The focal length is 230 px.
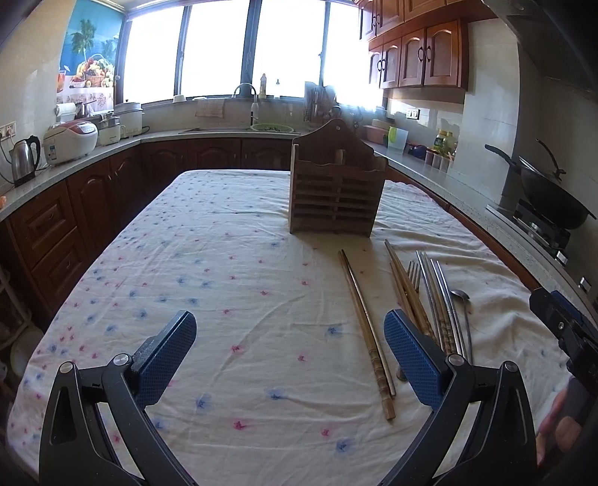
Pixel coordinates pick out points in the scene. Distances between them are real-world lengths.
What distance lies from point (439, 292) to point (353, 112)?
175.6 centimetres

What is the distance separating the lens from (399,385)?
0.158m

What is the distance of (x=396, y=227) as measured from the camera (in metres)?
0.425

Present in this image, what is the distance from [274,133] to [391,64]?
3.458 feet

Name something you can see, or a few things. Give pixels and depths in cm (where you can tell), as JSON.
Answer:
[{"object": "floral tablecloth", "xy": [224, 280], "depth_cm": 25.9}, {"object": "kettle", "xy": [24, 159]}, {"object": "sink", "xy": [258, 129]}, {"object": "slatted wooden utensil holder", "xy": [336, 194], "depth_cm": 34.1}]

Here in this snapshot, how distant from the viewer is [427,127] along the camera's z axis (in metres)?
1.278

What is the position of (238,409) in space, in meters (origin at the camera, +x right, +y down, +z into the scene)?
(-0.037, 0.122, 0.137)

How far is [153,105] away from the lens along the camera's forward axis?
152.8 centimetres

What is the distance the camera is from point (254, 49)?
4.890 ft

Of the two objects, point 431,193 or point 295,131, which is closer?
point 431,193

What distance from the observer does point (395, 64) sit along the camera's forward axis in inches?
43.73

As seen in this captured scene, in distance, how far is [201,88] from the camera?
1.653 meters

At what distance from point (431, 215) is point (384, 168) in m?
0.298

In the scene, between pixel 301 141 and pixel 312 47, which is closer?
pixel 301 141

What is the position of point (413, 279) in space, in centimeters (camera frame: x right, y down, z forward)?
(17.7, 4.8, 29.0)

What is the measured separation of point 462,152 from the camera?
77.8cm

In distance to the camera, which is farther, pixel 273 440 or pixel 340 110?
pixel 340 110

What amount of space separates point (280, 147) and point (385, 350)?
135.5 cm
